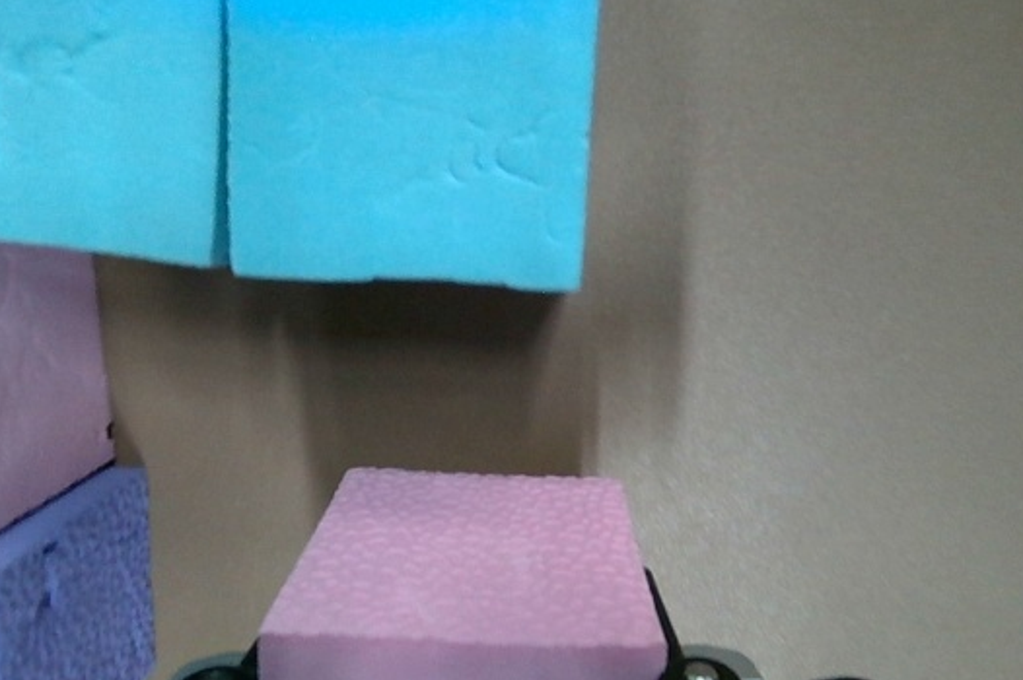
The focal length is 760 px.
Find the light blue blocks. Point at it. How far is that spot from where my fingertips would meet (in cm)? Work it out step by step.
Where the fingertips would meet: at (476, 599), depth ≈ 16.4 cm
Light blue blocks: at (403, 98), depth ≈ 12.5 cm
Ahead = object depth − fingertip depth = 12.5 − 16.4 = -3.9 cm
Right of the fingertips ≈ -0.9 cm
Down from the fingertips ≈ -9.8 cm
Straight-line distance = √(ahead² + right² + down²) = √((-3.9)² + (-0.9)² + (-9.8)²) = 10.6 cm
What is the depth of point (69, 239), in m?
0.13
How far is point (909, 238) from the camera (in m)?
0.18
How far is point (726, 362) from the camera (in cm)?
19.0
